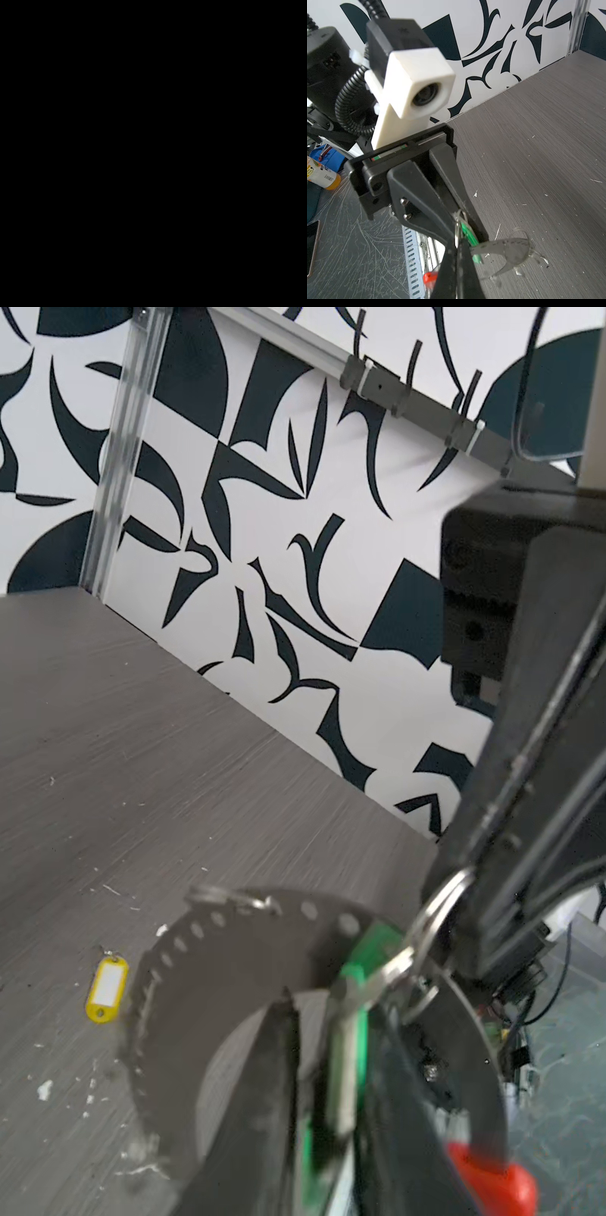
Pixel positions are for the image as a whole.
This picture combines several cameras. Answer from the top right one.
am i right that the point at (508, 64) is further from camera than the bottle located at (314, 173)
Yep.
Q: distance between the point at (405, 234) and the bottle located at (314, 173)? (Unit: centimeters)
Around 40.4 cm.
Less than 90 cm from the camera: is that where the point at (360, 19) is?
Yep.
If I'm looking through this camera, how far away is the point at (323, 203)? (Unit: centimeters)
Around 63.1 cm.
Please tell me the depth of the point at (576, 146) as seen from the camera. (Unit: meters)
Around 0.458 m.
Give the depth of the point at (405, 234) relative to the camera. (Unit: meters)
Around 0.466 m.
